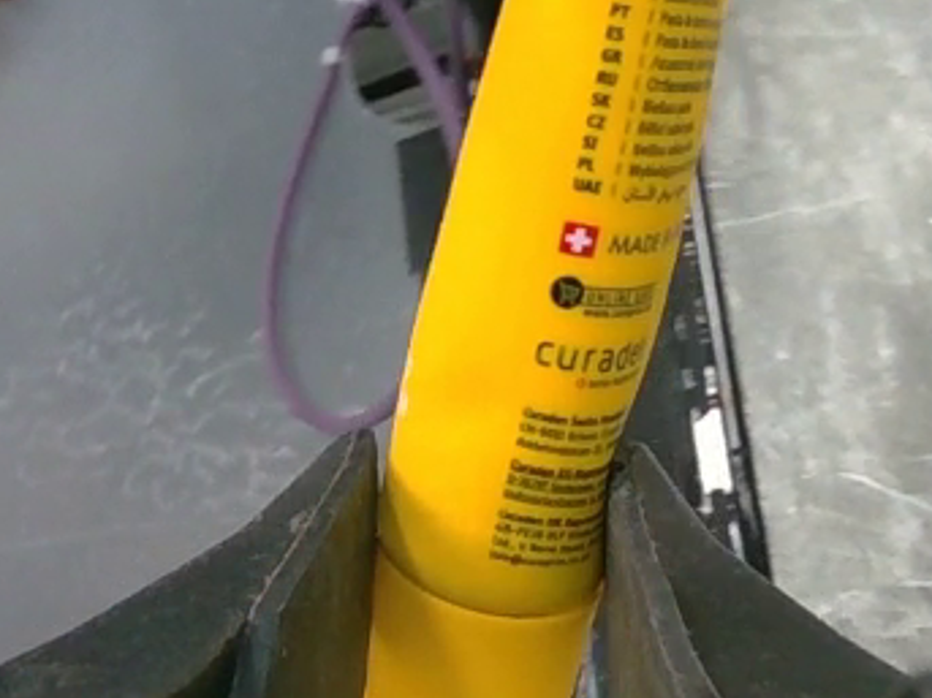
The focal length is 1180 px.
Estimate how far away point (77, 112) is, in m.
0.631
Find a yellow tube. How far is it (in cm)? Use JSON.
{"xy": [544, 294], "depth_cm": 12.1}
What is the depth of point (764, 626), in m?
0.087
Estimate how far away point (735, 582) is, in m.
0.096
